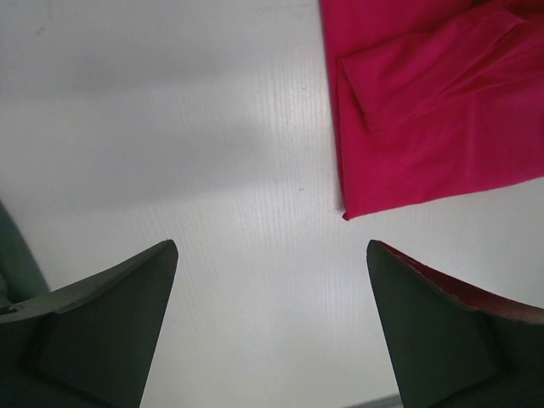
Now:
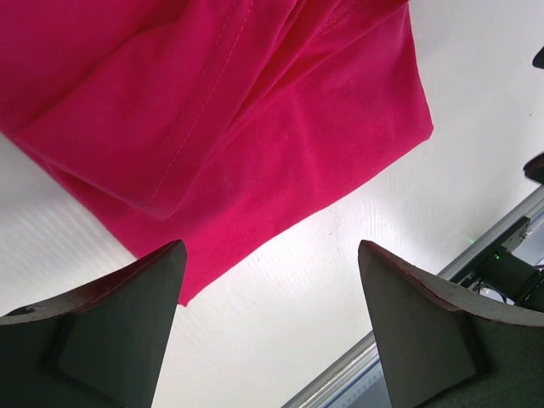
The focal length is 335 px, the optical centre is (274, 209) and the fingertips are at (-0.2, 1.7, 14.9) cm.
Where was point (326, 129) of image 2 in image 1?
[488, 132]
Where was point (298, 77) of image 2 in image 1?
[480, 88]
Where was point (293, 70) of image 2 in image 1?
[480, 82]
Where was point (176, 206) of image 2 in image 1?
[382, 132]
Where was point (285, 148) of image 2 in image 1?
[456, 133]
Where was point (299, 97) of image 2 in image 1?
[477, 103]
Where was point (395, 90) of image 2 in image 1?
out of view
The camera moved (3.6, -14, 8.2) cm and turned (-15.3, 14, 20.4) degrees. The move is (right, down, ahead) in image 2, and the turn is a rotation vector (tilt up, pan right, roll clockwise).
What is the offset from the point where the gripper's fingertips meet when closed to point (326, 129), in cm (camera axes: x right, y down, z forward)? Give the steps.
Match in image 1: (488, 132)
Lens distortion: small
With the camera's turn undone = (488, 132) rotated by (15.3, -14, -20.4) degrees = (352, -15)
Parallax in y = -15 - 129 = -144 px
Pixels from centre = -15 - 209 = -224 px
Depth = (focal length × move down - pixels from centre × move ahead) / parallax = (335 × (-14) - (-224) × 8.2) / (-144) = (-4690 - (-1836.8)) / (-144) = -2853.2 / (-144) = 19.8 cm
Right of the camera = (x - centre x) × depth / focal length = (326 - 274) × 19.8 / 335 = 3.1 cm
Down from the camera = (y - centre y) × depth / focal length = (129 - 209) × 19.8 / 335 = -4.7 cm
Offset = (right, down, depth) - fingertips = (3.1, -4.7, 19.8) - (-0.2, 1.7, 14.9) = (3.3, -6.4, 4.9) cm
If I closed now, would that point be between the fingertips? no
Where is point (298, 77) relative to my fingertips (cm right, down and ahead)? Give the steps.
Match in image 1: (480, 88)
Lens distortion: small
With the camera's turn undone = (480, 88) rotated by (15.3, -14, -20.4) degrees = (333, -64)
Parallax in y = -64 - 77 = -141 px
Pixels from centre = -64 - 209 = -273 px
Depth = (focal length × move down - pixels from centre × move ahead) / parallax = (335 × (-14) - (-273) × 8.2) / (-141) = (-4690 - (-2238.6)) / (-141) = -2451.4 / (-141) = 17.4 cm
Right of the camera = (x - centre x) × depth / focal length = (298 - 274) × 17.4 / 335 = 1.2 cm
Down from the camera = (y - centre y) × depth / focal length = (77 - 209) × 17.4 / 335 = -6.9 cm
Offset = (right, down, depth) - fingertips = (1.2, -6.9, 17.4) - (-0.2, 1.7, 14.9) = (1.4, -8.6, 2.5) cm
If I closed now, would that point be between the fingertips? no
